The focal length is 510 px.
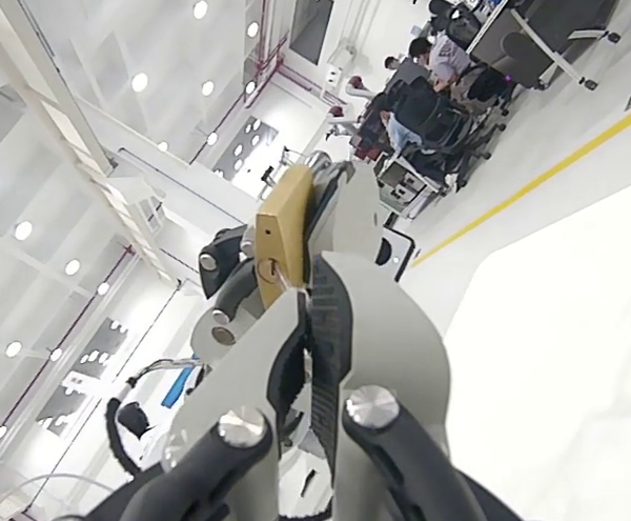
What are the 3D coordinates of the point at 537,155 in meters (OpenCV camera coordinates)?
(1.296, -0.621, 3.027)

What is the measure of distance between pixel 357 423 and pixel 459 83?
15.621 feet

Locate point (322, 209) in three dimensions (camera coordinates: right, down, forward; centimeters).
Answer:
(0.2, -1.8, 17.7)

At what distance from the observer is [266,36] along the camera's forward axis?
6263 millimetres

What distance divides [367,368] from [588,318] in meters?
0.371

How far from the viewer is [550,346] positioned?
0.434m

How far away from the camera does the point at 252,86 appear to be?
20.682 ft

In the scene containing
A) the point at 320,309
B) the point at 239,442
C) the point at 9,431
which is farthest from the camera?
the point at 9,431

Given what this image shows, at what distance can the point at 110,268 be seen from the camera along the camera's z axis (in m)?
6.077

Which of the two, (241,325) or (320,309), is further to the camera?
(241,325)

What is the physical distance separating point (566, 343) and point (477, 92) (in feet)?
14.624

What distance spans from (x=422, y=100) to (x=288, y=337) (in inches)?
181.73

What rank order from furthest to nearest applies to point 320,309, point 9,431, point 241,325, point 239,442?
point 9,431, point 241,325, point 320,309, point 239,442

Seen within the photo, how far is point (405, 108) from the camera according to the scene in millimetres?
4454

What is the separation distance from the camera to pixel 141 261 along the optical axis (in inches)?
242.63

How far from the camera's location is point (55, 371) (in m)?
5.730

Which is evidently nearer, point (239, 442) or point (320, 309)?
point (239, 442)

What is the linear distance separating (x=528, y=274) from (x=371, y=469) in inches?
20.33

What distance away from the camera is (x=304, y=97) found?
6.337m

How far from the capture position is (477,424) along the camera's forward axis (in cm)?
47.1

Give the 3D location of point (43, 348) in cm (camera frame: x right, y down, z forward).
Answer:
(-328.7, 104.5, 574.7)
